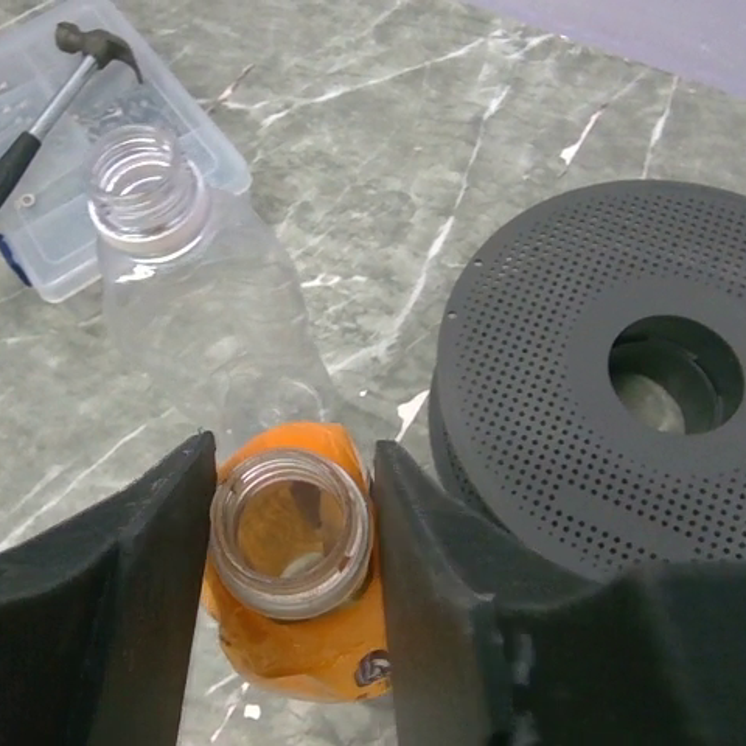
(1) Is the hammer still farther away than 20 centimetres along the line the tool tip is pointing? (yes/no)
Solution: yes
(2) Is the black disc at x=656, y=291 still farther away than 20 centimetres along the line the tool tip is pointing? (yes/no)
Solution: no
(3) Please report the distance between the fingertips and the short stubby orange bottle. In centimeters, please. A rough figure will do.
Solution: 3
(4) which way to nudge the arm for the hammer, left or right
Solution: left
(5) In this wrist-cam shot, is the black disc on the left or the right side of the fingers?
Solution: right
